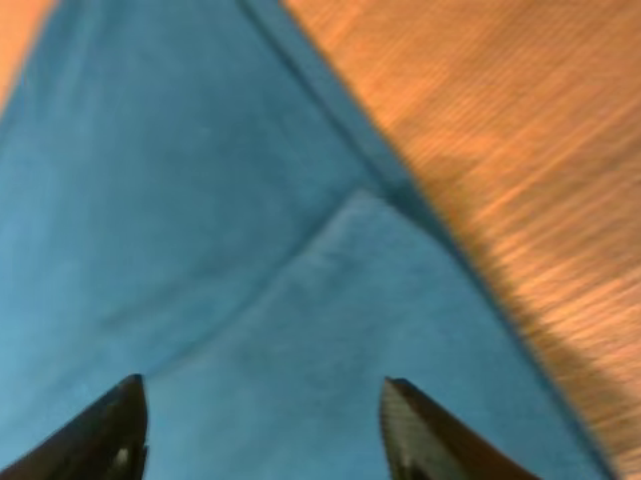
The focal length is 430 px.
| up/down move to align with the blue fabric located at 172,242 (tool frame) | Down by 1 inch |
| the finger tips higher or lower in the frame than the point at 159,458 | Higher |
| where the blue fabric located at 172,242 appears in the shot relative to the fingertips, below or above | Above |
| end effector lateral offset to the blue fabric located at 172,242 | Left by 2 inches |
